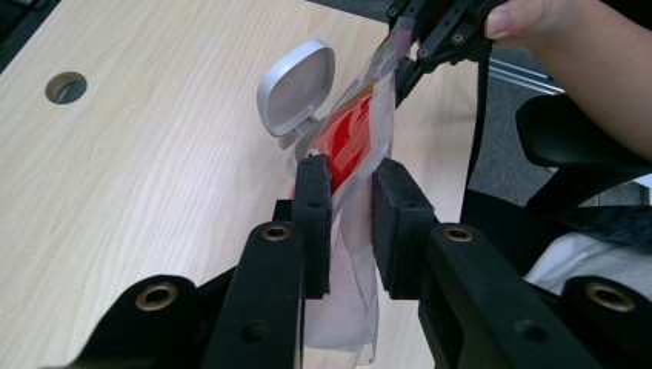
Which of the point at <414, 260> or the point at <243, 140> is the shorter distance from the camera?
point at <414, 260>
Please determine how far apart the point at <414, 260> and the point at <242, 243> are. I need it in cm.
30.6
What distance separates the point at <36, 185> from the camera? I need it in cm.
37.5
Note to self: check how much farther the point at <105, 76> is from the camera than the point at <242, 243>. I need it in cm.
6.5
Quick one: depth of the point at <165, 219>? I need it in cm.
37.1
From the camera, how far is the point at <208, 89>? I need it in cm.
43.3
